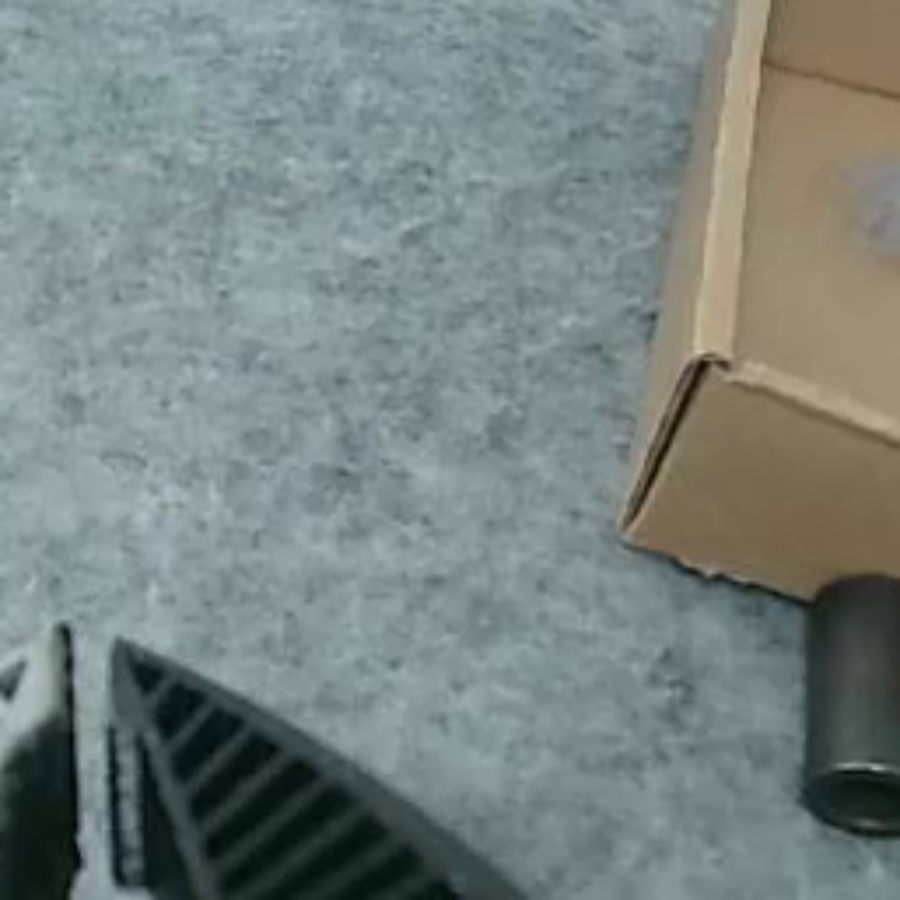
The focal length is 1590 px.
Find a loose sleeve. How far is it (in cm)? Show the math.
Pixel: (870, 698)
Endpoints: (871, 576), (871, 835)
Apparent span = 835 − 576 = 259 px
Physical span ≈ 3.5 cm
Distance from the camera = focal length × physical span / apparent span = 1590 × 3.5 / 259 = 21.5 cm
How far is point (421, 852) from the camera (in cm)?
9.9
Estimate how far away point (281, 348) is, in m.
0.26
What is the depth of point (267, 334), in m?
0.26
